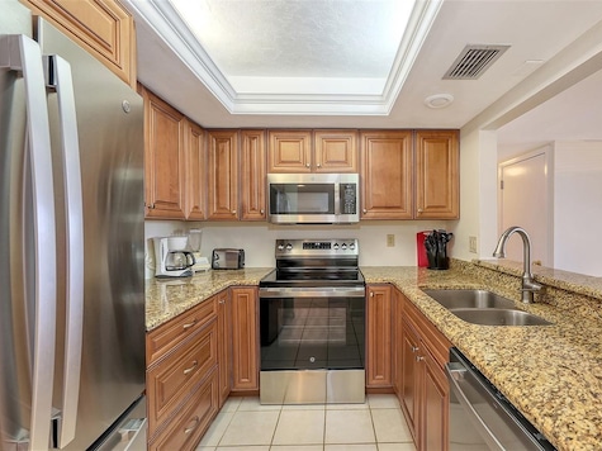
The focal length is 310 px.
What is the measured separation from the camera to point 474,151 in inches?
89.0

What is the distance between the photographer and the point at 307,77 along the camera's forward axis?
2.36 metres

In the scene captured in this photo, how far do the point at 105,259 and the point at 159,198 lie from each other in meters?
1.24

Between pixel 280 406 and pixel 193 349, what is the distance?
2.90 feet

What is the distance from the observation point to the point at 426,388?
145cm

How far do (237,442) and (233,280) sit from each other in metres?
1.00

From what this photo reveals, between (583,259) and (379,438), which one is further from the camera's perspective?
(583,259)

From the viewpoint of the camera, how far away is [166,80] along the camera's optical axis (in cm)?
187

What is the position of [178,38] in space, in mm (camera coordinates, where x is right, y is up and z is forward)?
(-555, 870, 1556)

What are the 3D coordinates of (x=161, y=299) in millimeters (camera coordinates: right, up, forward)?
(-717, -393, 1780)

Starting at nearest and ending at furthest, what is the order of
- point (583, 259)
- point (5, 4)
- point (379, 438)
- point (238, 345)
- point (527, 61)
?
1. point (5, 4)
2. point (527, 61)
3. point (379, 438)
4. point (238, 345)
5. point (583, 259)

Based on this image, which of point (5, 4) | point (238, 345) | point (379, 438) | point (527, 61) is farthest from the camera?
point (238, 345)

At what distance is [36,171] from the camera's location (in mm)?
653

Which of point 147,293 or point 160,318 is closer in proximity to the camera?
point 160,318

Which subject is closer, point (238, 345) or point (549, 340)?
point (549, 340)

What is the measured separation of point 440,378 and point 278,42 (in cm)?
200

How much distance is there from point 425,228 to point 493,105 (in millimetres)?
1221

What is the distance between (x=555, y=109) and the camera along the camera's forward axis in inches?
91.1

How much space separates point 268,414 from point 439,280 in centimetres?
149

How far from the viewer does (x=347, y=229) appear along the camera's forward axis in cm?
290

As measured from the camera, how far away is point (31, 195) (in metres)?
0.68

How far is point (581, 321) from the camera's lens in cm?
115

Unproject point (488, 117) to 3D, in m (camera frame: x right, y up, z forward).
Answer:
(1.32, 0.76, 2.04)
